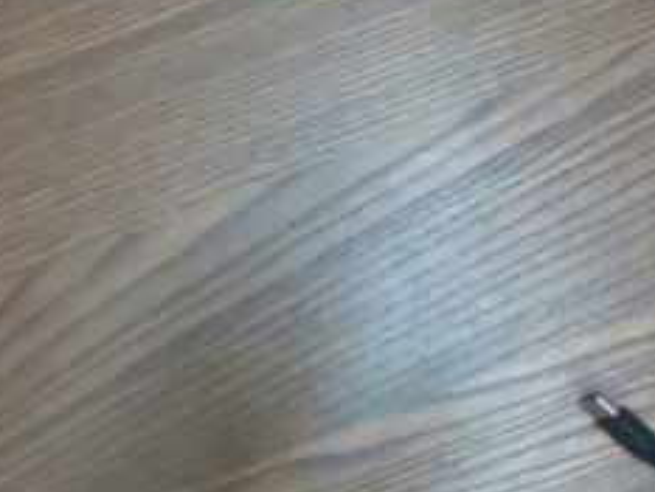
Seen from the camera, point (313, 192) lies at a depth of 43.1 cm.
In camera coordinates, point (383, 1) has a depth of 44.2 cm.
From the lens, point (321, 49) is about 44.0 cm away.
In the real scene, point (251, 288) and point (574, 217) are separated by 15.5 cm, point to point.
Point (574, 217) lies at roughly 42.7 cm from the camera.
A straight line from point (619, 80) to point (313, 192) would be 15.6 cm long.
The camera is separated from point (251, 288) by 42.6 cm.
